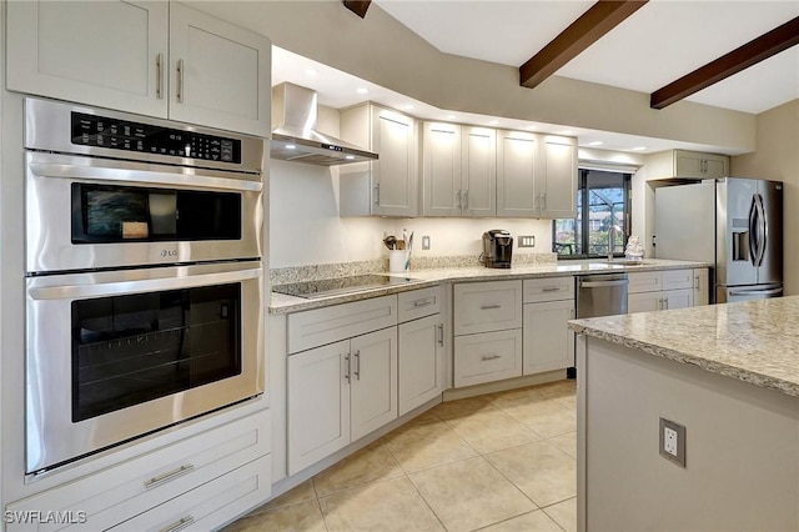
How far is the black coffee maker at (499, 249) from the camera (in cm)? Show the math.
Edges: (498, 229), (498, 268)
Real size ≈ 34.5 cm
Apparent size = 268 − 229 = 39 px
Focal length ≈ 430 px
Depth = focal length × real size / apparent size = 430 × 34.5 / 39 = 380.4 cm
